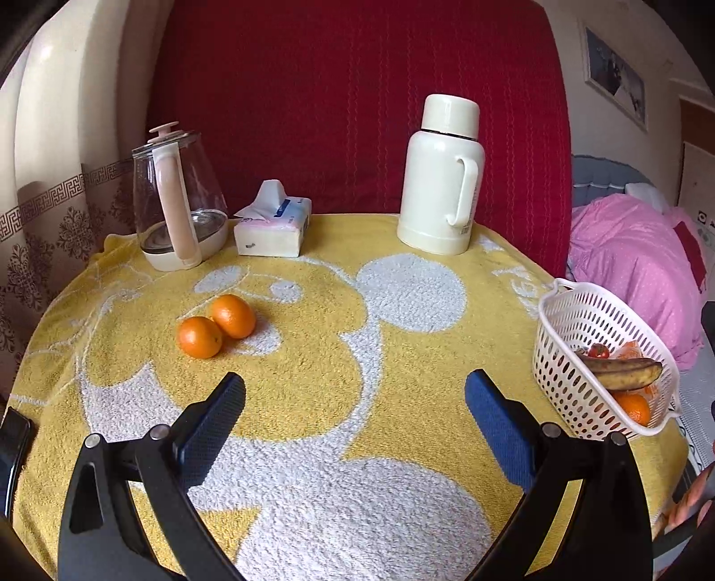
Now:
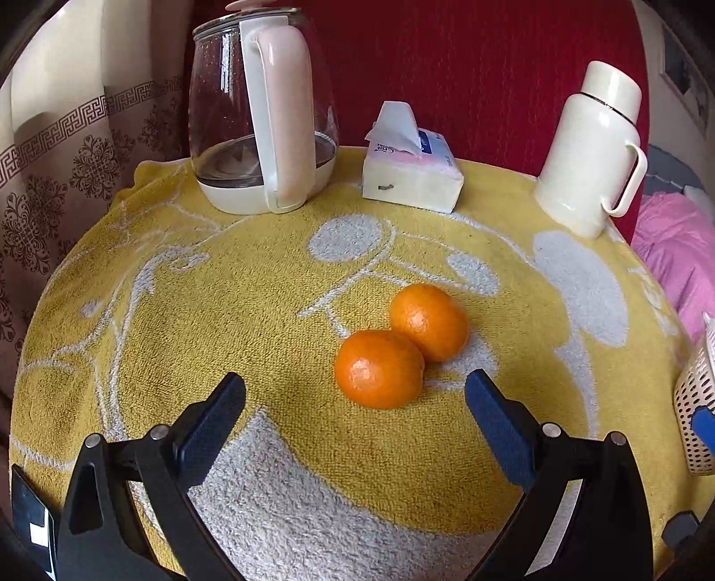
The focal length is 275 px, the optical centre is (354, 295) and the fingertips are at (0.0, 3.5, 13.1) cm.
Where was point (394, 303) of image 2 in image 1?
[212, 306]
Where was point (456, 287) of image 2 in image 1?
[266, 299]
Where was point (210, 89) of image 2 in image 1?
[143, 190]
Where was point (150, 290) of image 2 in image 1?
[109, 310]
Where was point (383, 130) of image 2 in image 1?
[254, 205]
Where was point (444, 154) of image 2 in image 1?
[292, 215]
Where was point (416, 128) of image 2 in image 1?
[283, 198]
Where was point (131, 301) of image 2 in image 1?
[99, 315]
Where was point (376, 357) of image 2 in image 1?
[191, 327]
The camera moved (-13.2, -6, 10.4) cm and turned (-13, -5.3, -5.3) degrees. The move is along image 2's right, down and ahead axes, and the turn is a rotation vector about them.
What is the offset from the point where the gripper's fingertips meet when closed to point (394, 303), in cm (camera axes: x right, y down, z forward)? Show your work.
In image 1: (212, 306)
Lens distortion: too large to triangulate
Estimated depth ≈ 14.0 cm
Right of the camera = (x - centre x) × depth / focal length = (394 - 354) × 14.0 / 275 = 2.0 cm
Down from the camera = (y - centre y) × depth / focal length = (303 - 295) × 14.0 / 275 = 0.4 cm
From the fingertips = (right, down, depth) - fingertips = (2.0, 0.4, 14.0) - (0.0, 3.5, 13.1) = (2.0, -3.1, 0.9) cm
Between the fingers? no
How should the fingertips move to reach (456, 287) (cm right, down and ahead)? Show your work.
In image 1: (266, 299)
Lens distortion: small
Corrected for the turn = (266, 299) rotated by (13, 5.3, 5.3) degrees = (294, 229)
Parallax in x = 294 - 456 = -162 px
Pixels from centre = 294 - 354 = -60 px
Depth = (focal length × move right - pixels from centre × move ahead) / parallax = (275 × (-13.2) - (-60) × 10.4) / (-162) = (-3630 - (-624)) / (-162) = -3006 / (-162) = 18.6 cm
Right of the camera ≈ 7.2 cm
Down from the camera ≈ -0.6 cm
From the fingertips = (right, down, depth) - fingertips = (7.2, -0.6, 18.6) - (0.0, 3.5, 13.1) = (7.2, -4.1, 5.5) cm
Between the fingers? no
